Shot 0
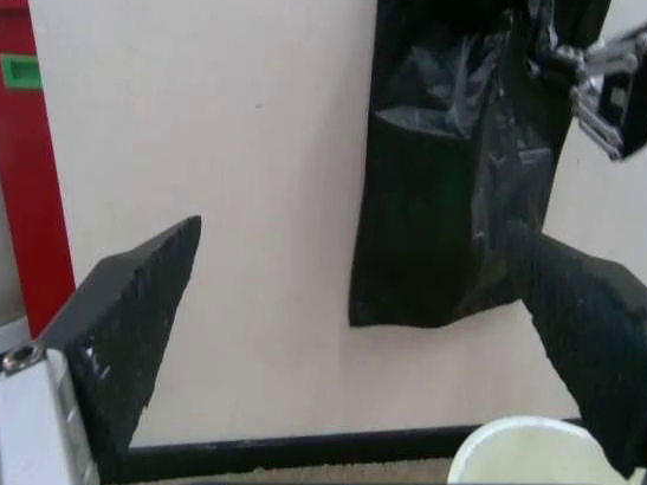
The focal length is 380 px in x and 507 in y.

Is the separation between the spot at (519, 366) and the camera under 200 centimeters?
yes

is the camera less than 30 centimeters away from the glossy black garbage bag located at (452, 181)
no

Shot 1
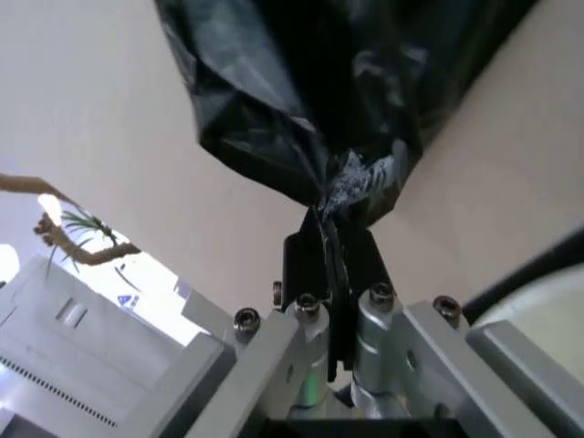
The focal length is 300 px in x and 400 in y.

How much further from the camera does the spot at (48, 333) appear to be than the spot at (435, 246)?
Taking the spot at (435, 246) as the reference, the spot at (48, 333) is farther away by 57.0 centimeters.

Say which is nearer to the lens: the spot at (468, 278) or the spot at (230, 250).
Depth-wise, of the spot at (468, 278) and the spot at (230, 250), the nearer is the spot at (468, 278).

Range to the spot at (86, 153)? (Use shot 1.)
Looking through the camera, the spot at (86, 153) is about 58.4 centimeters away.

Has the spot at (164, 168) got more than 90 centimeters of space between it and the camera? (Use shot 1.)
no

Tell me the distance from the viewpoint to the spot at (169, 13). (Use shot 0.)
The camera sees the spot at (169, 13) at a depth of 47.1 centimeters.

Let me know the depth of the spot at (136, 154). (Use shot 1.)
The depth of the spot at (136, 154) is 55.6 centimeters.

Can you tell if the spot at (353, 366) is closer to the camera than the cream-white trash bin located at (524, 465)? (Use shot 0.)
no

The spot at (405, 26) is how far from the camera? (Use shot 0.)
Looking through the camera, the spot at (405, 26) is about 47.0 centimeters away.

